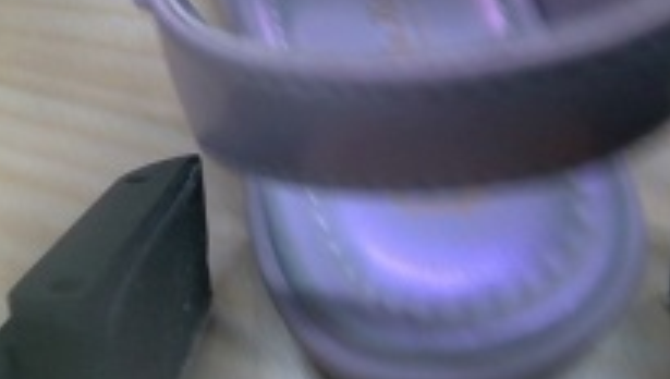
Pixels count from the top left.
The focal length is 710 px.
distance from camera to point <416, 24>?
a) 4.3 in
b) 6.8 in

a

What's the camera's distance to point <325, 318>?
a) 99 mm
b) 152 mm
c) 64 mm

a

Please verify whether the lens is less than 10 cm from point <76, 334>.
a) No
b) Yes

b

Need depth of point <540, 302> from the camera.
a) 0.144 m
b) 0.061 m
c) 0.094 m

c

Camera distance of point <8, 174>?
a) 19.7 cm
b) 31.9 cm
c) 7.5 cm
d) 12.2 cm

d

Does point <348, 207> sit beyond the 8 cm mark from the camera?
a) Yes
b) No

a

